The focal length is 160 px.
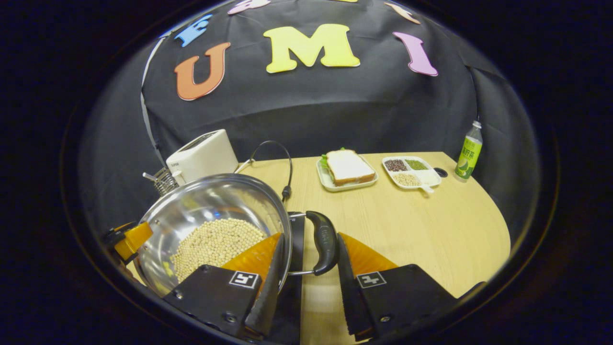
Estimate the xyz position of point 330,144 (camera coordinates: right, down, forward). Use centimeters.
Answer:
(9.3, -14.6, 61.9)

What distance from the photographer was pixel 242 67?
421 millimetres

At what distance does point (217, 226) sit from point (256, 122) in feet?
1.565

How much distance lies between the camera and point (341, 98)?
1.677 ft

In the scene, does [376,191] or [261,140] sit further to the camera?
[261,140]

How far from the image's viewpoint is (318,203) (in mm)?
337

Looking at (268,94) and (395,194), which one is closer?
(395,194)

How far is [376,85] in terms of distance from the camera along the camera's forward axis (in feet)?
1.513

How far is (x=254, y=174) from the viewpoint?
46.2 cm

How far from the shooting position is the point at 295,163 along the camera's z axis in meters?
0.506

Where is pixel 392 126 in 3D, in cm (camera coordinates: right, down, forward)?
(36.3, -24.0, 55.2)

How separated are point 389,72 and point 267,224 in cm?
70.3

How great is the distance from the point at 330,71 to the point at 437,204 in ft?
1.972

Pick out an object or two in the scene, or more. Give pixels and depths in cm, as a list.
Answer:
- sandwich [347, 167]: 38.3 cm

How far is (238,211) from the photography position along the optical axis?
0.756 ft

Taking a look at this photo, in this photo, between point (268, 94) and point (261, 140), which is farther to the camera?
point (261, 140)

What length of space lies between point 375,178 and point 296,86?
464 millimetres

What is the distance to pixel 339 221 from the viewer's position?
28.9cm
